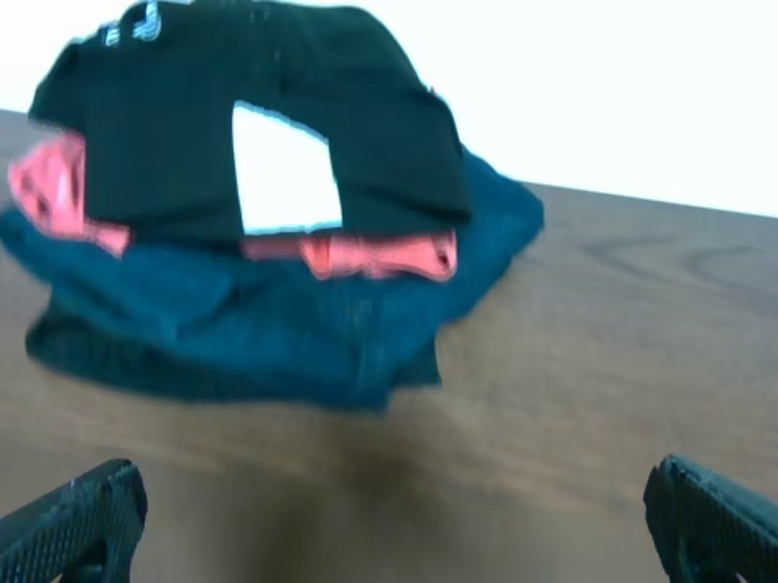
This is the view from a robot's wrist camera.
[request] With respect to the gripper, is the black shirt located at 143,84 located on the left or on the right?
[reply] Left
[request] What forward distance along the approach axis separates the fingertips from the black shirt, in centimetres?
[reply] 21.8 centimeters
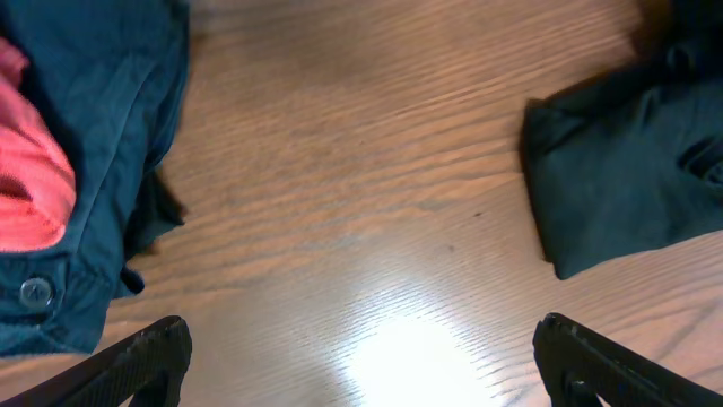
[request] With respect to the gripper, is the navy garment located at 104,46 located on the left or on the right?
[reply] Left
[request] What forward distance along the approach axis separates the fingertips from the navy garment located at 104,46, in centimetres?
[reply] 16.1 centimeters
